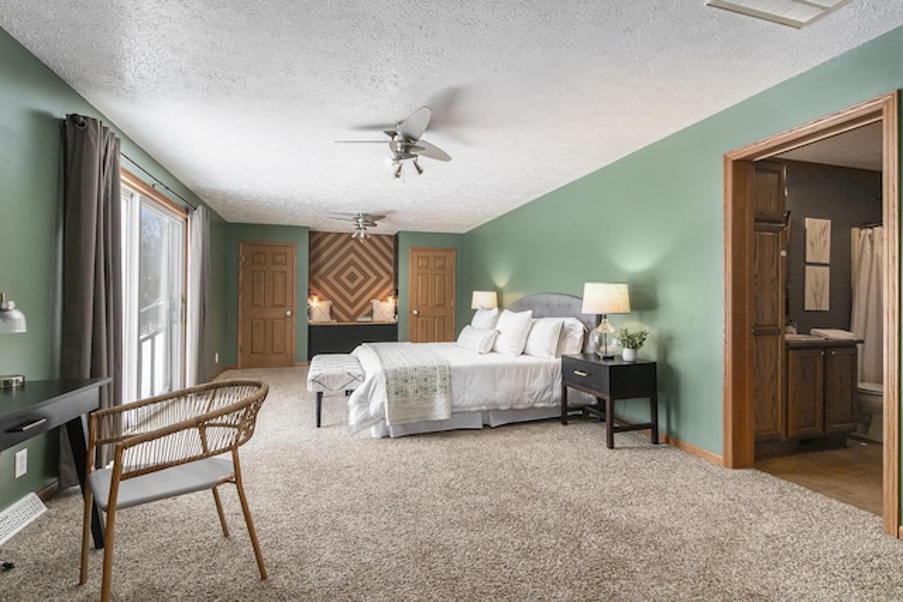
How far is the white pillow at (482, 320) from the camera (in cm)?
593.4
